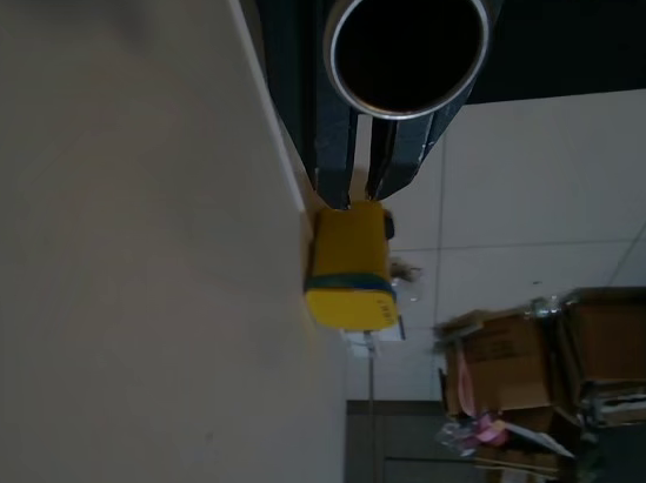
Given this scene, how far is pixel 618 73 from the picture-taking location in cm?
86.7

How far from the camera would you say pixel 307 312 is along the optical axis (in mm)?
1136

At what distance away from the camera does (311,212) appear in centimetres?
116.3

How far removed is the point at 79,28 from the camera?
398mm

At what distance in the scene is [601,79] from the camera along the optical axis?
878 mm

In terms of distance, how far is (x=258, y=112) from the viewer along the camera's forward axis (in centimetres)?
85.4

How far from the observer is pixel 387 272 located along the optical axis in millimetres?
1074
